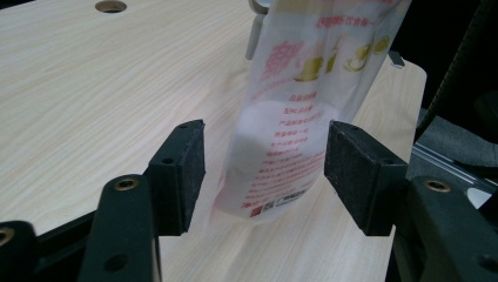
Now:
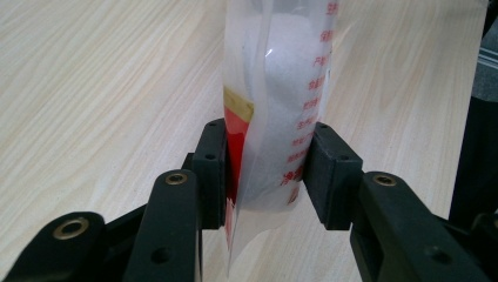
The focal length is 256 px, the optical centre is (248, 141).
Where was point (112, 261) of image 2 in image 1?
on the gripper
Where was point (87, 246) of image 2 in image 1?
on the gripper
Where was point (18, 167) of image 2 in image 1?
[29, 189]
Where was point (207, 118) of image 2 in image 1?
hidden
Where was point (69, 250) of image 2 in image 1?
on the gripper
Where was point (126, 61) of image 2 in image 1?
[141, 117]
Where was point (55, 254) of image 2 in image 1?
on the gripper
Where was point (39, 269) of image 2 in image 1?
on the gripper
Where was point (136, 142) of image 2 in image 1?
hidden
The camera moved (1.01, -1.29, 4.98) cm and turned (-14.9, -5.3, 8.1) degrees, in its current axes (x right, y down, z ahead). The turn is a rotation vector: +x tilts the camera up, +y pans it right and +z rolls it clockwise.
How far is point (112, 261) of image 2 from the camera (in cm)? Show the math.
Same point in image 1: it moves with the camera, so can't triangulate
Estimated depth ≈ 6.0 cm
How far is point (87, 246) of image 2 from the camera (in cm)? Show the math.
Same point in image 1: it moves with the camera, so can't triangulate
Estimated depth ≈ 5.3 cm
